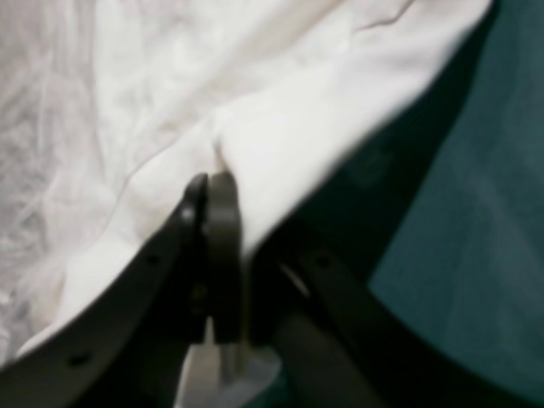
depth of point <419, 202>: 11.8 cm
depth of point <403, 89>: 10.5 cm
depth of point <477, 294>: 10.4 cm
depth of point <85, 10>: 28.3 cm
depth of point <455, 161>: 11.4 cm
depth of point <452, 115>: 11.6 cm
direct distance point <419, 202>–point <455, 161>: 1.4 cm
